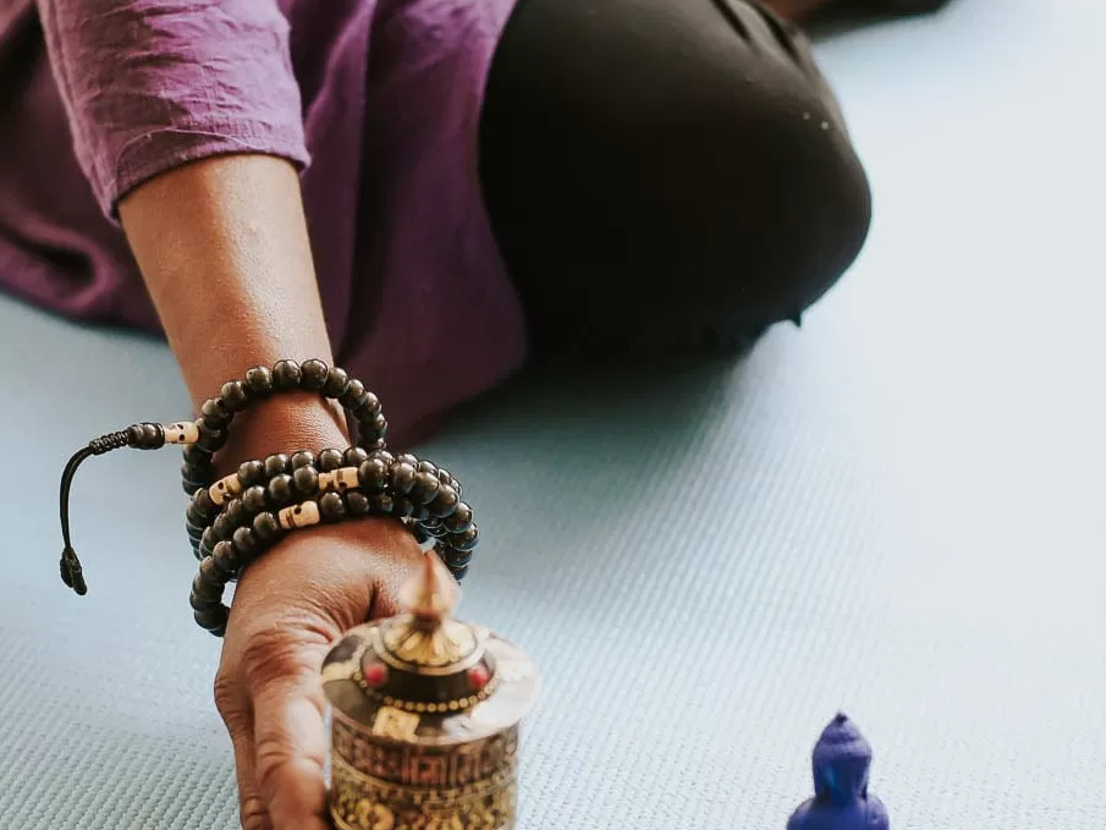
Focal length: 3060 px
The estimated width of the beaded mala bracelet at (285,484) is 2.9 in.
